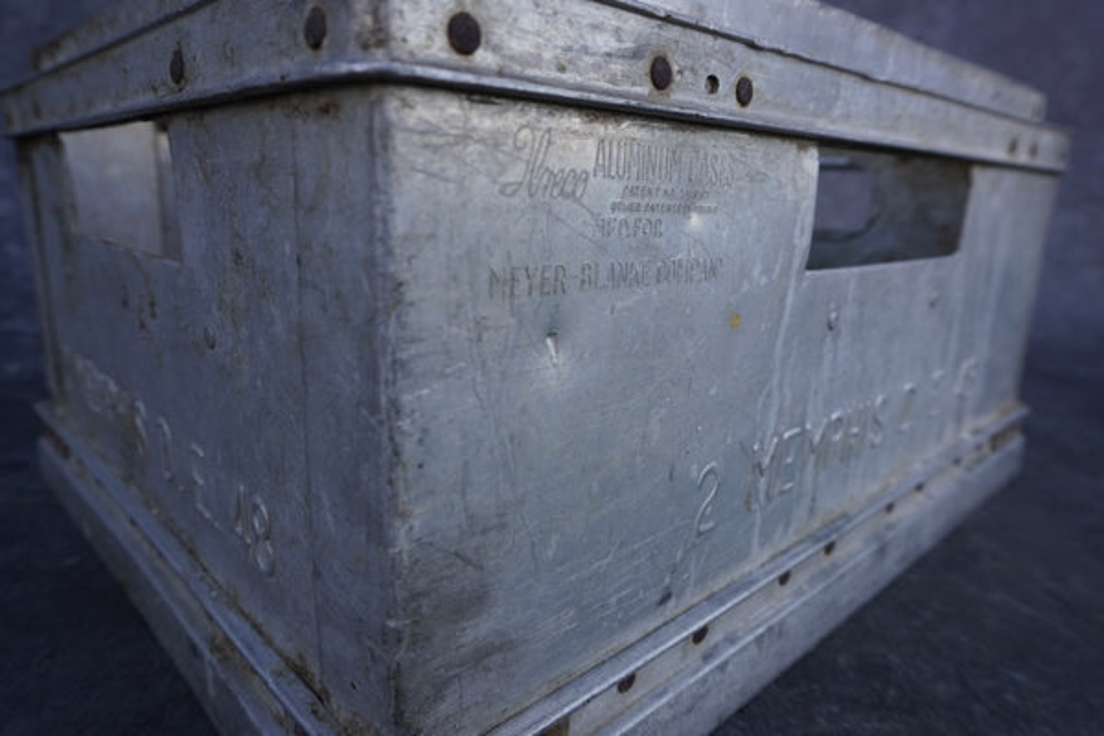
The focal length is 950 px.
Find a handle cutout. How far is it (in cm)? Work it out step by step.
Pixel: (885, 208)
Opposite edges: (814, 219), (968, 194)
Size in the image = √((968 − 814)² + (219 − 194)²) = 156 px
Actual size ≈ 8.0 cm
Distance = focal length × actual size ÷ size in the image = 950 × 8.0 ÷ 156 = 48.7 cm
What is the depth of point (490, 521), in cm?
25.2
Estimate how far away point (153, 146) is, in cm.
50.6
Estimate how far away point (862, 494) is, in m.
0.428
